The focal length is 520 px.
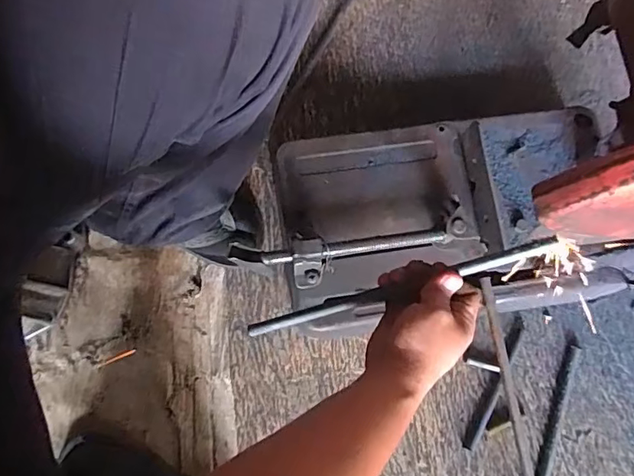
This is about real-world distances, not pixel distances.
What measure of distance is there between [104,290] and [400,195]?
412mm

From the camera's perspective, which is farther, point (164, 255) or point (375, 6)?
point (375, 6)

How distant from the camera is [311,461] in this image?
0.343m

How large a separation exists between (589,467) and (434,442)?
20.3 cm

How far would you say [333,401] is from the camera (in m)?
0.397

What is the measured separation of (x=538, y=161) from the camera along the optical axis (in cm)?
68.7

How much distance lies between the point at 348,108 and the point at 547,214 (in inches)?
20.32

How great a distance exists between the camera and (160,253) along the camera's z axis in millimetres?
692

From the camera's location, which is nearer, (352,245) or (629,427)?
(352,245)

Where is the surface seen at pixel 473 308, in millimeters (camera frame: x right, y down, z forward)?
(139, 62, 458)

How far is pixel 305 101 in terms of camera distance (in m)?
0.760

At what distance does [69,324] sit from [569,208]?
2.042 ft

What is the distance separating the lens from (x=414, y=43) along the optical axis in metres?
0.801

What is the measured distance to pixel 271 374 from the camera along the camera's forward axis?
68.0 cm

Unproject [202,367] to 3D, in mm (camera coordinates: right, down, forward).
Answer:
(-150, 170, 675)

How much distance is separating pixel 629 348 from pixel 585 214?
52.5cm

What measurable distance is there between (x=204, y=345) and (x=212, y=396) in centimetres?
6.6

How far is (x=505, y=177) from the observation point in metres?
0.677

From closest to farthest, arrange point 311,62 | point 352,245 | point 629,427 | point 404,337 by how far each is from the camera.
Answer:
point 404,337 < point 352,245 < point 629,427 < point 311,62

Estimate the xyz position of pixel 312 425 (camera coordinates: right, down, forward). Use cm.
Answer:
(-0.3, 13.6, 37.6)

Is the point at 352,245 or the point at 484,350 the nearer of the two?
the point at 352,245

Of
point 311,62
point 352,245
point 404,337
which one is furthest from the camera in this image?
point 311,62

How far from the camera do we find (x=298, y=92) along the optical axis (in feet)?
2.527
